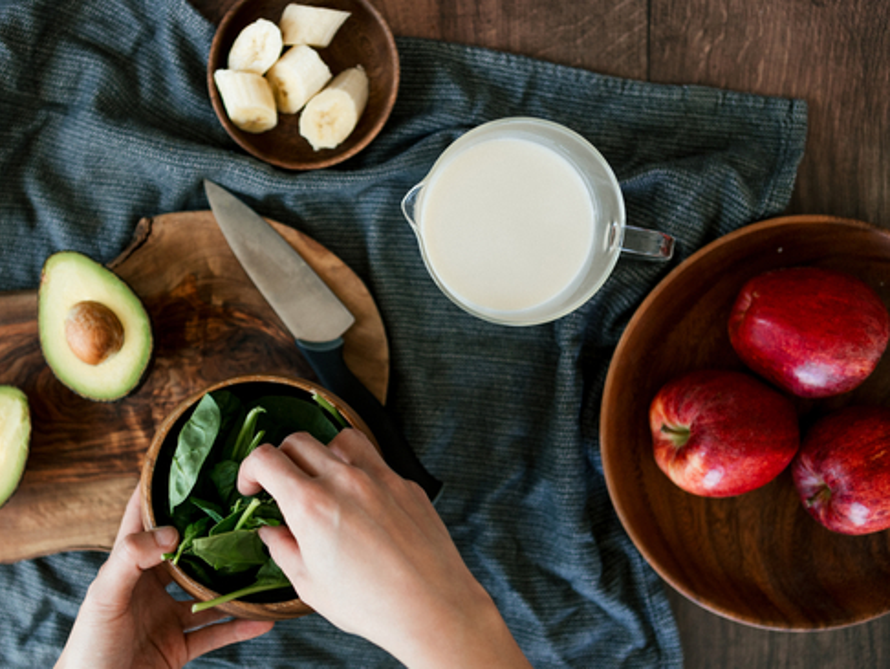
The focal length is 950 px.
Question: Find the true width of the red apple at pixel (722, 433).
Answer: about 7.6 cm

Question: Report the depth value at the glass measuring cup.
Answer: about 58.6 cm

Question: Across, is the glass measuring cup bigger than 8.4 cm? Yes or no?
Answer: yes

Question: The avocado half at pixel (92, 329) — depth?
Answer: about 57.2 cm

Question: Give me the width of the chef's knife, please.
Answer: about 3.6 cm

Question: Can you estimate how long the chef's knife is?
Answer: about 25.4 cm

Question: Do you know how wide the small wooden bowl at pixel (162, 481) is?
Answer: about 13.0 cm

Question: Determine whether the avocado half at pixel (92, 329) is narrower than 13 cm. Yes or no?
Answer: yes

